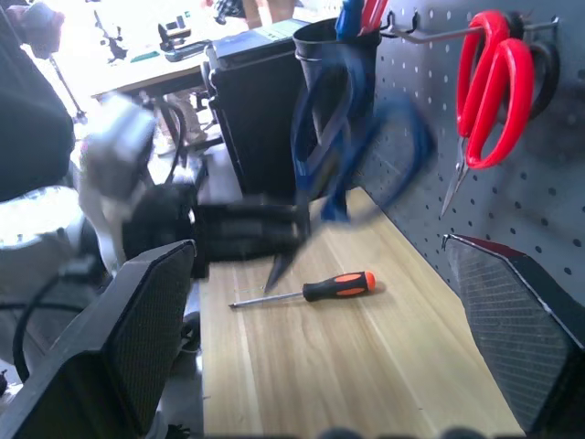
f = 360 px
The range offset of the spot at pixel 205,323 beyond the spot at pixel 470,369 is 4.9 inches.
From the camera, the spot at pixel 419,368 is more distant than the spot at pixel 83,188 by 6.4 inches.
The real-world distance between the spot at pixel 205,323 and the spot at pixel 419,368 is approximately 10.1 inches.
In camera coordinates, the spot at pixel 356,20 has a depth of 11.3 inches.
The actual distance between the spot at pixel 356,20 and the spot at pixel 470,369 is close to 12.6 inches.
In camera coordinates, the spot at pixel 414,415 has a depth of 12.0 inches.
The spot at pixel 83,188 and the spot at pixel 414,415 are 12.1 inches apart.
